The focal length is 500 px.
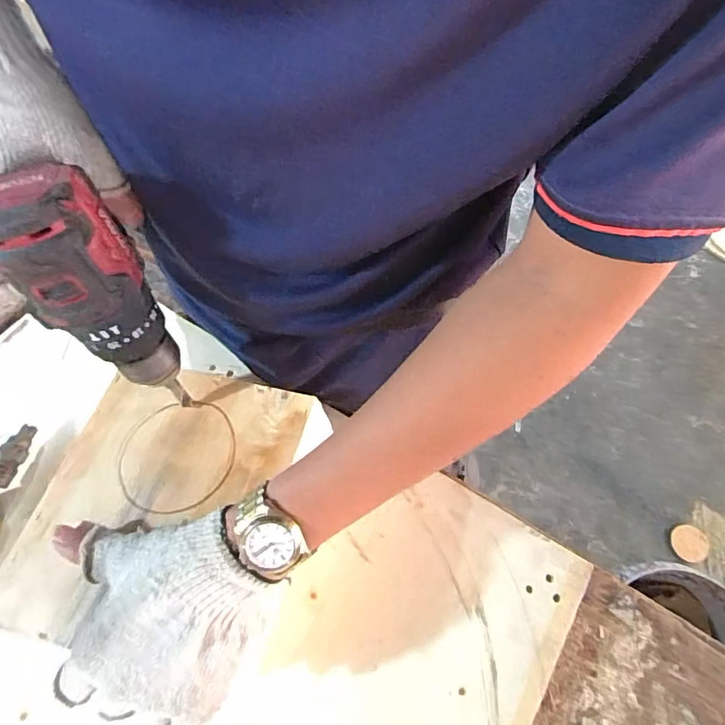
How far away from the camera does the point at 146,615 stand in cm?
30.2

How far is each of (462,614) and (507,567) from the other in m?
0.052

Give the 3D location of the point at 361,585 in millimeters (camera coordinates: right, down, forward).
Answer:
(2, 182, 422)

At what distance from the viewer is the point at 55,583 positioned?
0.361 metres

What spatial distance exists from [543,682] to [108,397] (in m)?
0.398

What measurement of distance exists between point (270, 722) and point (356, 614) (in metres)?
0.093

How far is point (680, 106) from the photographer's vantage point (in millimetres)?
162

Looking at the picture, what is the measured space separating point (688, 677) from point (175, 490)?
0.423 meters

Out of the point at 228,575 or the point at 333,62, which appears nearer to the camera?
the point at 333,62

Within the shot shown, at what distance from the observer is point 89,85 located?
0.260 meters

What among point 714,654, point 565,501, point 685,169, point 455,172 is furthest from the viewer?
point 565,501

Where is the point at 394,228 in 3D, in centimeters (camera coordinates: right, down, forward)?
(1.8, -7.0, 25.5)

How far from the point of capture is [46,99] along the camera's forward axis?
0.268 meters

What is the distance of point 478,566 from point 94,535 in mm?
285

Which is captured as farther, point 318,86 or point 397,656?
point 397,656

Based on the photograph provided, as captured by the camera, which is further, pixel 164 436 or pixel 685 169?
pixel 164 436

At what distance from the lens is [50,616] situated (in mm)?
351

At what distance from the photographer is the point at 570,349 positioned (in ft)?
0.817

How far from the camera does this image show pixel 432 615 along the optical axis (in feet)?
1.338

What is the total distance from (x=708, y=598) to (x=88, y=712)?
87.8cm

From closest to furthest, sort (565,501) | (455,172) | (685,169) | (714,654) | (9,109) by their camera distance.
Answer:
(685,169) → (455,172) → (9,109) → (714,654) → (565,501)

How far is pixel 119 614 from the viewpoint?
0.308 metres

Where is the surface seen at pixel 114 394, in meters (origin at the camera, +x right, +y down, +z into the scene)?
(-0.191, 0.023, 0.415)
